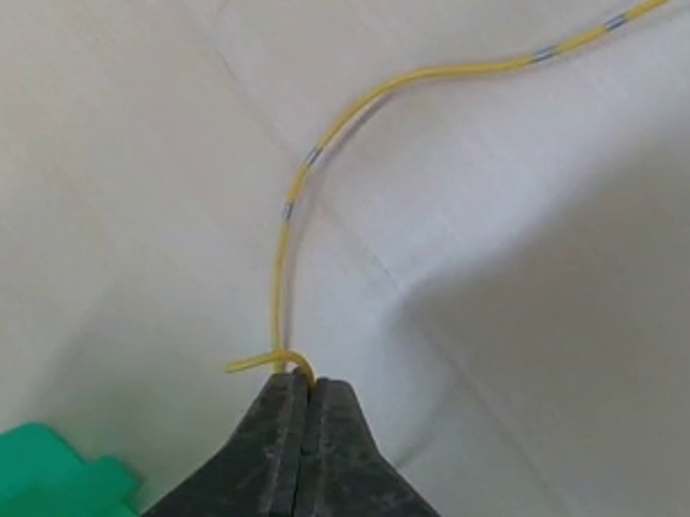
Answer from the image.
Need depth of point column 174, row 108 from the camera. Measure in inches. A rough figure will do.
It's about 7 in away.
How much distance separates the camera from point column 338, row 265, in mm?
181 mm from the camera.
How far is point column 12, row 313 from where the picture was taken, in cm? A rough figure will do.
Around 21 cm.
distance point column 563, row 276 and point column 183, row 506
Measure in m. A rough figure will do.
About 0.10 m apart.
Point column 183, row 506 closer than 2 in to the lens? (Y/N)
N
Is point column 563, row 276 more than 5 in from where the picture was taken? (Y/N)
Y
